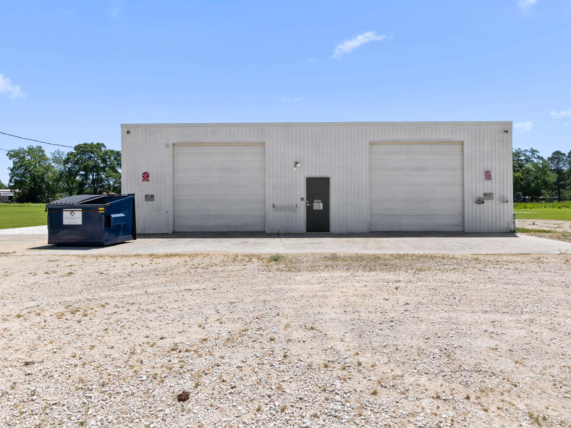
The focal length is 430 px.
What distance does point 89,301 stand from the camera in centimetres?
600

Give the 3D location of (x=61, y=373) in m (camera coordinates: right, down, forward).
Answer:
(-1.81, 1.30, 3.59)

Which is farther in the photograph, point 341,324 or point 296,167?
point 296,167

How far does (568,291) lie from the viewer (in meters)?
6.19

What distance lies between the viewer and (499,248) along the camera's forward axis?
11.6 metres

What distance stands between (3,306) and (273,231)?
11.2 m

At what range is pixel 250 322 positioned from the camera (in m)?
4.89

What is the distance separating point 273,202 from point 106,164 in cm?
6985

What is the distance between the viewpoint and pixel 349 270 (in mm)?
8148

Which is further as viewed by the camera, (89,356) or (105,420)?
(89,356)

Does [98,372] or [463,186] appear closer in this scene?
[98,372]

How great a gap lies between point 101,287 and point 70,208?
7112 mm

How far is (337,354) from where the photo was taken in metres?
3.86

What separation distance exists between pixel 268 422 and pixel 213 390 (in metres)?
0.62

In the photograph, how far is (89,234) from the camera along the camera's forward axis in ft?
42.6

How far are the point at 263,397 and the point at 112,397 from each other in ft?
3.52

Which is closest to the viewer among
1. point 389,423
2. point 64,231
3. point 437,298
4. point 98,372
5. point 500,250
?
point 389,423

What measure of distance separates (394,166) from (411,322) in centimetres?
1225

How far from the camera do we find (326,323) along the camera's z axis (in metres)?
4.82

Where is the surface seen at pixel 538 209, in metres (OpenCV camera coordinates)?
(24.60, -0.43, 40.88)

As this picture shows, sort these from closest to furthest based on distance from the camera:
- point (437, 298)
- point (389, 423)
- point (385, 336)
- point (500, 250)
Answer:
point (389, 423)
point (385, 336)
point (437, 298)
point (500, 250)

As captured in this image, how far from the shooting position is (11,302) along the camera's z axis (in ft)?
19.6

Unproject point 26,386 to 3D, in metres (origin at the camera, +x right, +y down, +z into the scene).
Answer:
(-1.95, 1.31, 3.36)
